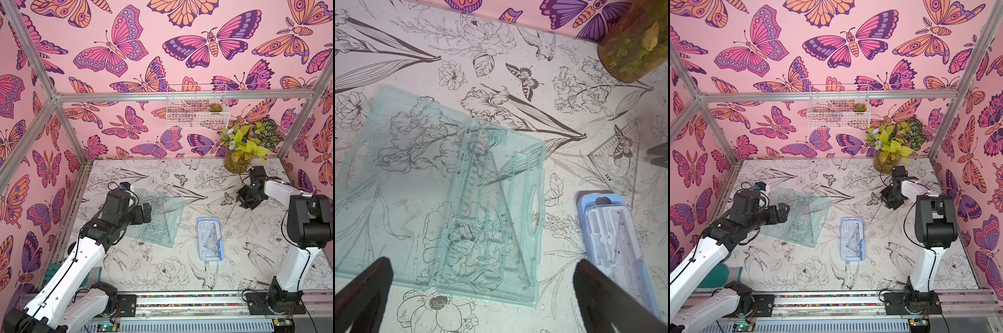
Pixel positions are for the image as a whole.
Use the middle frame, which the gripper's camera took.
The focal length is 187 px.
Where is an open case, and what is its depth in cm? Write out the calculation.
Location: (413, 187)
Endpoints: (338, 178), (544, 209)
Size in pixels = √((544 − 338)² + (209 − 178)²) = 208 px
Actual size ≈ 31.7 cm
Depth = focal length × actual size / size in pixels = 187 × 31.7 / 208 = 28.5 cm
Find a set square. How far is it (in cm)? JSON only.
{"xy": [615, 164], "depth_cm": 40.5}
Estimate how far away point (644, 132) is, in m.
0.468
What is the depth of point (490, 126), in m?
0.348
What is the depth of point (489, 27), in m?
0.437
